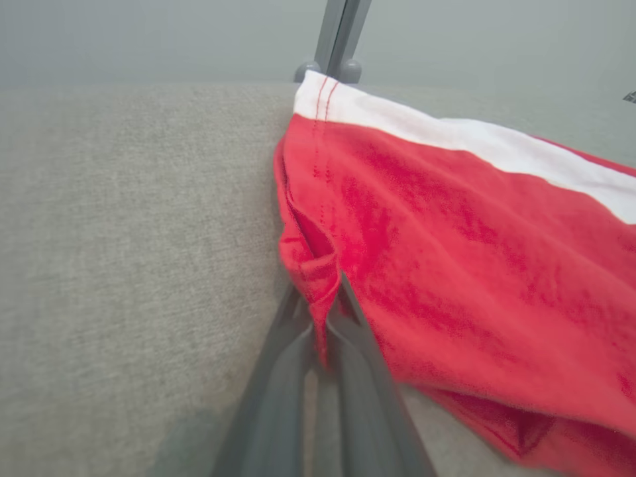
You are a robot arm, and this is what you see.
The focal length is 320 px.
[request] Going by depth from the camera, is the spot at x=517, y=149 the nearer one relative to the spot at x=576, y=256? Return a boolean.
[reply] false
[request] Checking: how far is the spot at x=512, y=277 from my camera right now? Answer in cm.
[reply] The depth is 11.7 cm.
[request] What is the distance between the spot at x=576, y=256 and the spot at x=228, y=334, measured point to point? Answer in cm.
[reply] Straight line: 13.3 cm.
